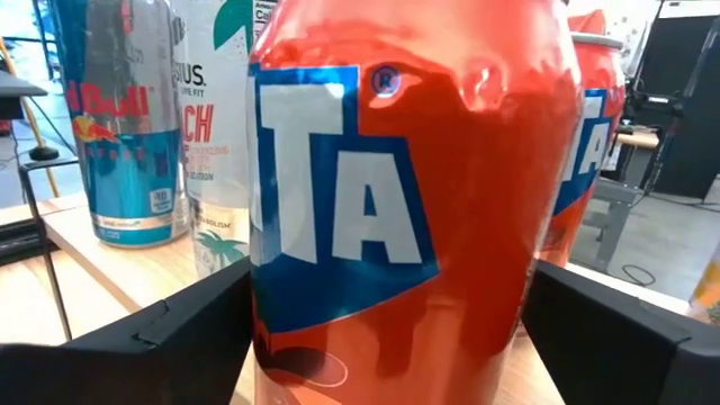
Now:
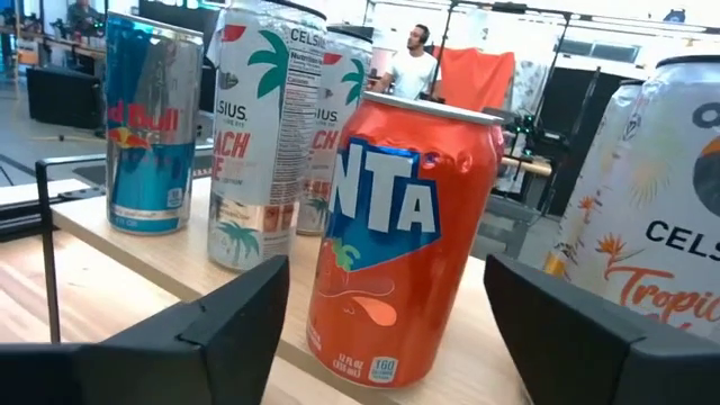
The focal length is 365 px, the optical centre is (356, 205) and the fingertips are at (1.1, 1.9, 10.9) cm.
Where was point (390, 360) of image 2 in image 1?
out of view
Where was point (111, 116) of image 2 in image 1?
[70, 103]
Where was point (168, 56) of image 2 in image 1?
[123, 17]
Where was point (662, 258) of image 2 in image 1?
out of view
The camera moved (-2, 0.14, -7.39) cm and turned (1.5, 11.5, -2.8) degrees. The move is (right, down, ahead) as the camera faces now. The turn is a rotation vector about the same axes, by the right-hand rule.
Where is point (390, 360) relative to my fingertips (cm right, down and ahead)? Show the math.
Same point in image 1: out of view, so can't triangulate
Estimated depth ≈ 15.2 cm
Right of the camera = (x - centre x) · depth / focal length = (390 - 356) · 15.2 / 365 = 1.4 cm
Down from the camera = (y - centre y) · depth / focal length = (360 - 205) · 15.2 / 365 = 6.5 cm
Offset = (right, down, depth) - fingertips = (1.4, 6.5, 15.2) - (1.1, 1.9, 10.9) = (0.3, 4.6, 4.3) cm
Between the fingers? no
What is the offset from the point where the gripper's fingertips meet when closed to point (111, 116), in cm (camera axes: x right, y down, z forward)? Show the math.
Same point in image 1: (70, 103)
Lens distortion: small
Corrected for the turn = (70, 103) rotated by (-1.5, -11.5, 2.8) degrees = (-62, 74)
Shift in x = -62 - 111 = -173 px
Pixels from centre = -62 - 356 = -418 px
Depth = (focal length · move right - pixels from centre · move ahead) / shift = (365 · (-2) - (-418) · (-7.39)) / (-173) = (-730 - 3089.02) / (-173) = -3819.02 / (-173) = 22.1 cm
Right of the camera ≈ -15.0 cm
Down from the camera ≈ -5.4 cm
Offset = (right, down, depth) - fingertips = (-15.0, -5.4, 22.1) - (1.1, 1.9, 10.9) = (-16.1, -7.3, 11.2) cm
Between the fingers? no
